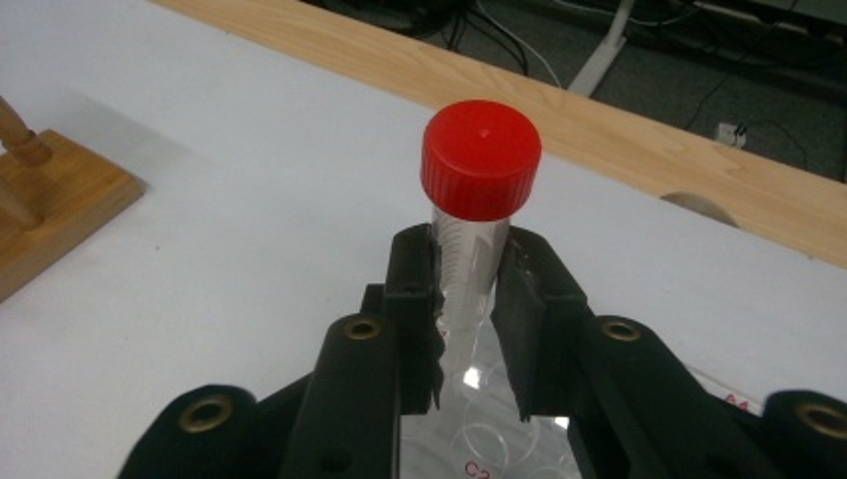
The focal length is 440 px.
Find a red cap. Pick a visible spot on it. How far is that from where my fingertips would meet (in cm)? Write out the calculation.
Where the fingertips would meet: pixel (457, 264), depth ≈ 11.2 cm
Red cap: pixel (480, 136), depth ≈ 6.1 cm
Forward = object depth - fingertip depth = 6.1 - 11.2 = -5.1 cm
Right of the fingertips ≈ -0.1 cm
Down from the fingertips ≈ -2.1 cm
Distance = sqrt(forward^2 + right^2 + down^2) = sqrt((-5.1)^2 + (-0.1)^2 + (-2.1)^2) = 5.5 cm
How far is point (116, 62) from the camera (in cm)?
30.1
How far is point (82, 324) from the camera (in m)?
0.188
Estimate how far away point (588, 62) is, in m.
1.367
